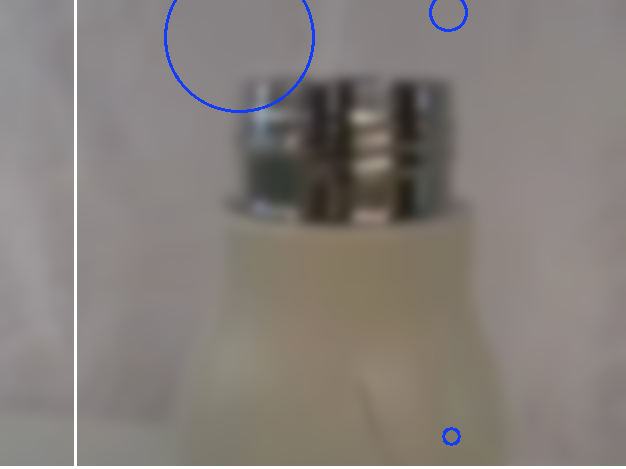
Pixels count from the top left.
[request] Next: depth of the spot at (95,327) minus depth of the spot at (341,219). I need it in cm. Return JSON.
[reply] {"answer_cm": 43.2}
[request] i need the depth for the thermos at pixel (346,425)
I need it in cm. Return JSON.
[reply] {"answer_cm": 12.6}
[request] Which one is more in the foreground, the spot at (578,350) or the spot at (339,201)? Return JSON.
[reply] {"answer": "spot at (339,201)"}
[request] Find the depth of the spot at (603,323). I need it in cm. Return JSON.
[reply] {"answer_cm": 49.1}
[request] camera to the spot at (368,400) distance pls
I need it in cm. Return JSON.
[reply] {"answer_cm": 12.6}
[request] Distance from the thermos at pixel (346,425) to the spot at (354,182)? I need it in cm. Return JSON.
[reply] {"answer_cm": 4.1}
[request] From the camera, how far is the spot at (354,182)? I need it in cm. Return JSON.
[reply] {"answer_cm": 12.6}
